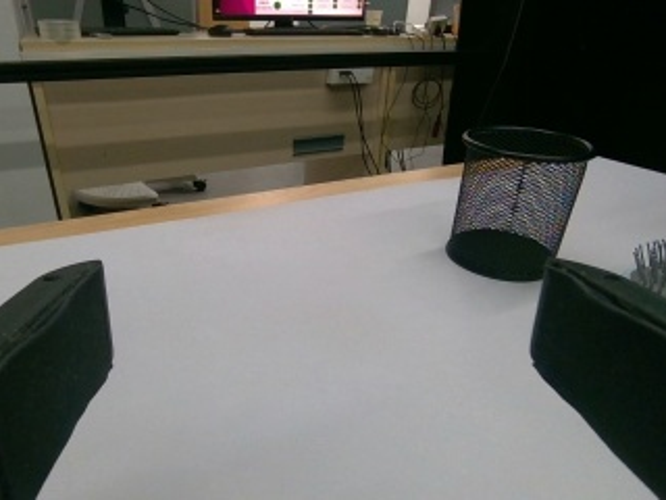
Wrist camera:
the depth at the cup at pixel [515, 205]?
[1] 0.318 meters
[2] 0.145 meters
[1] 0.318 meters
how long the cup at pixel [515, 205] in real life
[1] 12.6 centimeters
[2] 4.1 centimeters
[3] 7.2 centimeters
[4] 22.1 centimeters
[1] 12.6 centimeters
